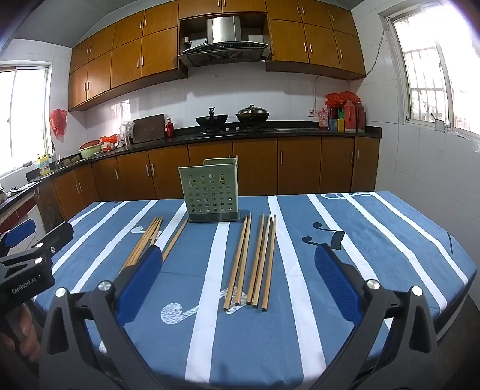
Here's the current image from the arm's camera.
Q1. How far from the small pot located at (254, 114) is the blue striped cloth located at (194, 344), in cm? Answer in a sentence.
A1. The direct distance between the blue striped cloth located at (194, 344) and the small pot located at (254, 114) works out to 167.5 centimeters.

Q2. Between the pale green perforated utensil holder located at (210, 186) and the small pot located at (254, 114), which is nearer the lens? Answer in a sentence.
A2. In this photo, of the small pot located at (254, 114) and the pale green perforated utensil holder located at (210, 186), the one closer to the camera is the pale green perforated utensil holder.

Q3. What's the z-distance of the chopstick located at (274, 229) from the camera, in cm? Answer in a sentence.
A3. Seen from the camera, the chopstick located at (274, 229) lies at a depth of 39.0 centimeters.

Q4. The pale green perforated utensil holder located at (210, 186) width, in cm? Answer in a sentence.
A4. The pale green perforated utensil holder located at (210, 186) is roughly 12.7 centimeters across.

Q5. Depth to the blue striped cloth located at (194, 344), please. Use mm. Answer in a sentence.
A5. Along the camera's viewing axis, the blue striped cloth located at (194, 344) is 163 millimeters out.

